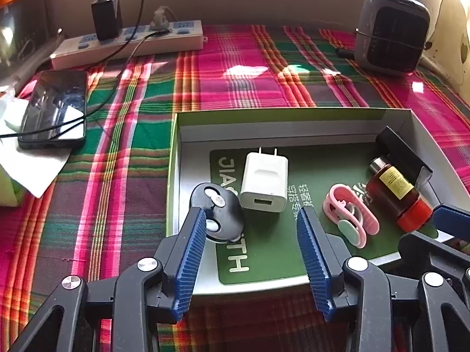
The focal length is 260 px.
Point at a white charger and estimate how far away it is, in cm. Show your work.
Location: (265, 176)
Edge pixels: (261, 210), (268, 154)
Span in pixels = √((268 − 261)² + (210 − 154)²) = 56 px
True span ≈ 4.4 cm
Depth = focal length × true span / span in pixels = 260 × 4.4 / 56 = 20.4 cm
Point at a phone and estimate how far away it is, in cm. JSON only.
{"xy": [58, 97], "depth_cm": 24.6}
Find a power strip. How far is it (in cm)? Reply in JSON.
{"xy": [82, 51], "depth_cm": 32.6}
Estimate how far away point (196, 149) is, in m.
0.228
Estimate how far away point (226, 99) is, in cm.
28.9
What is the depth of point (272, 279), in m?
0.153
